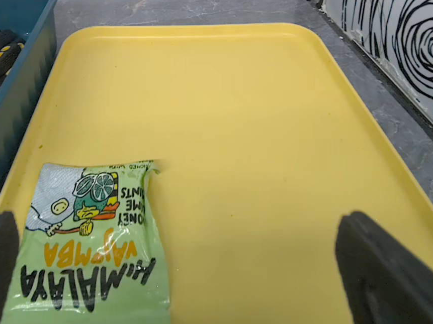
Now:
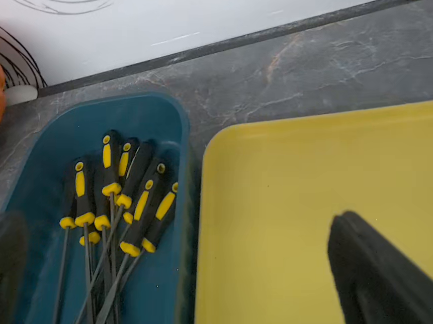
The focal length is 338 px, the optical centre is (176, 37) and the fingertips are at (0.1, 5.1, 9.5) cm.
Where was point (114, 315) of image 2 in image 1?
out of view
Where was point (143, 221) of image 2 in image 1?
out of view
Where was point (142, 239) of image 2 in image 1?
out of view
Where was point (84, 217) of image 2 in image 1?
out of view
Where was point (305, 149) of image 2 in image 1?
[150, 46]
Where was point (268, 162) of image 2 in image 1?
[121, 53]
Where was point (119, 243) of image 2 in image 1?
out of view
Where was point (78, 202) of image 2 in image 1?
out of view
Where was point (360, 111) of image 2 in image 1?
[195, 26]
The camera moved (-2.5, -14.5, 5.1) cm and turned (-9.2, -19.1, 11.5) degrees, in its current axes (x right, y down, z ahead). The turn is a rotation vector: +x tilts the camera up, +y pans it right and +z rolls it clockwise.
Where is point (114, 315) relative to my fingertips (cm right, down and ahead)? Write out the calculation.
Same point in image 1: out of view, so can't triangulate
Depth by eye ≈ 25.5 cm
Right of the camera ≈ -4.7 cm
Down from the camera ≈ 19.7 cm
Offset = (right, down, depth) - fingertips = (-4.7, 19.7, 25.5) - (0.1, 5.1, 9.5) = (-4.8, 14.6, 16.0) cm
Would the fingertips close on that exact spot? no
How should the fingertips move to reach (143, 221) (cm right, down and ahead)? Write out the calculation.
Same point in image 1: out of view, so can't triangulate
Depth by eye ≈ 28.4 cm
Right of the camera ≈ -2.8 cm
Down from the camera ≈ 14.5 cm
Offset = (right, down, depth) - fingertips = (-2.8, 14.5, 28.4) - (0.1, 5.1, 9.5) = (-2.9, 9.4, 18.9) cm
Would the fingertips close on that exact spot? no
